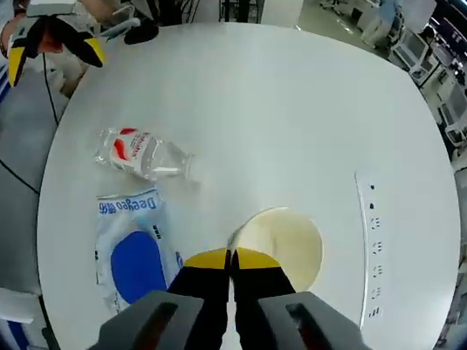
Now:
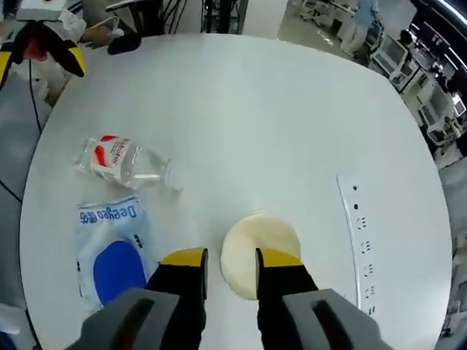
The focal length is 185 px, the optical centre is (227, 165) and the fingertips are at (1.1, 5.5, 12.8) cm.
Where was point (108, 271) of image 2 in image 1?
[126, 260]
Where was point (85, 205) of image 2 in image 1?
[104, 196]
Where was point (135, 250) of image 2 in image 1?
[154, 240]
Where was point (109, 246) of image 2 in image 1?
[128, 236]
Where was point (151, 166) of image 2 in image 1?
[171, 159]
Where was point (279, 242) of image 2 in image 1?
[297, 238]
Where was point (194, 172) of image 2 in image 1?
[215, 165]
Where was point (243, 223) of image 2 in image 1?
[261, 217]
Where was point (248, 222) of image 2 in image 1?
[267, 216]
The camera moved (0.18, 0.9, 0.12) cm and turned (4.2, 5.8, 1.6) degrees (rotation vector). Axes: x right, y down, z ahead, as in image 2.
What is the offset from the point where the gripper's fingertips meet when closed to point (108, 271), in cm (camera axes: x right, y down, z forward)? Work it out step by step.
Match in image 1: (126, 260)
Lens distortion: too large to triangulate
Depth by eye ≈ 15.6 cm
Right of the camera ≈ -14.0 cm
Down from the camera ≈ 12.6 cm
From the fingertips = (right, down, depth) − fingertips = (-14.0, 12.6, 15.6) − (1.1, 5.5, 12.8) = (-15.1, 7.1, 2.8) cm
Would the fingertips close on that exact spot? no
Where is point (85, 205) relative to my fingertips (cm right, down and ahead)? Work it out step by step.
Match in image 1: (104, 196)
Lens distortion: too large to triangulate
Depth by eye ≈ 18.6 cm
Right of the camera ≈ -18.9 cm
Down from the camera ≈ 5.4 cm
From the fingertips = (right, down, depth) − fingertips = (-18.9, 5.4, 18.6) − (1.1, 5.5, 12.8) = (-20.0, -0.1, 5.8) cm
Would the fingertips close on that exact spot? no
